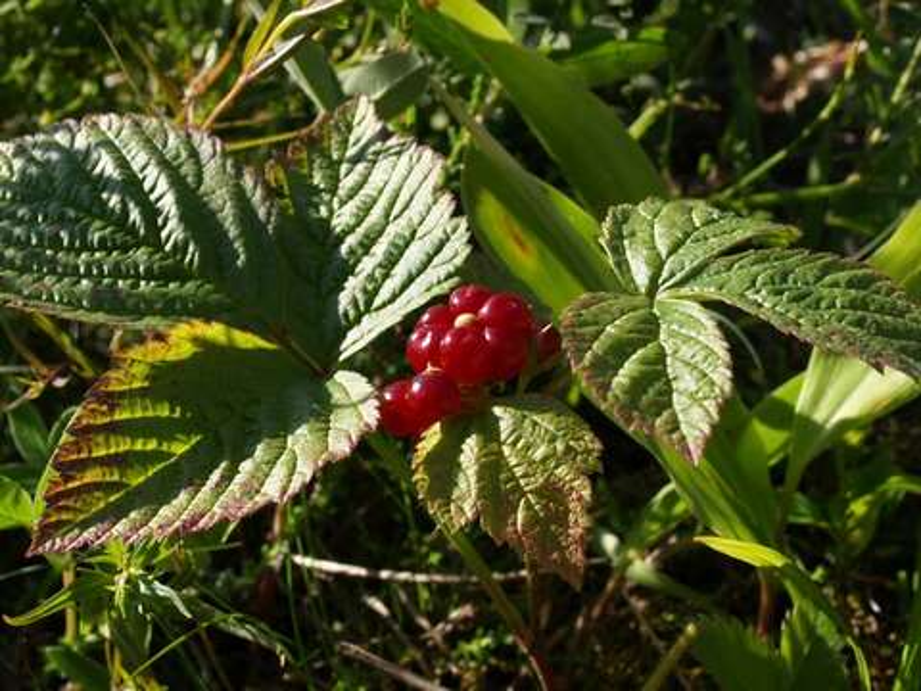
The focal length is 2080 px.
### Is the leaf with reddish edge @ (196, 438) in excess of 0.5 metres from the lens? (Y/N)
N.

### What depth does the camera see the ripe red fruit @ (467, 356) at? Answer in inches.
8.6 inches.

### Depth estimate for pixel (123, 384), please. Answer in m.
0.224 metres.

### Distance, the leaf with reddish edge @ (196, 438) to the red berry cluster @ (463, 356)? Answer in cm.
3.0 centimetres.

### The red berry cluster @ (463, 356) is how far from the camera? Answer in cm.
21.8 centimetres.

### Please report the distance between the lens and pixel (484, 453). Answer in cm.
21.7 centimetres.

